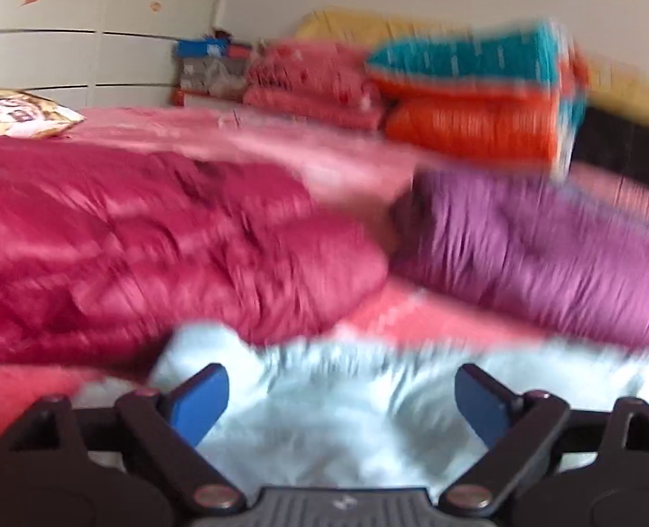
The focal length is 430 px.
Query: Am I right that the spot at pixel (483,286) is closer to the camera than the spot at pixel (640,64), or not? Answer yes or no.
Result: Yes
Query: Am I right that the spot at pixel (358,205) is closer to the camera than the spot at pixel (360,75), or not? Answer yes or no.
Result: Yes
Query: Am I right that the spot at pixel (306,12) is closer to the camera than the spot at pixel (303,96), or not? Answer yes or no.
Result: No
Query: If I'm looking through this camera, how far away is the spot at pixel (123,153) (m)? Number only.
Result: 0.32
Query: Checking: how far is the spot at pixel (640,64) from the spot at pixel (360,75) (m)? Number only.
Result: 1.17
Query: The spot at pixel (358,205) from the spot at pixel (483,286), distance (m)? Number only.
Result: 0.28
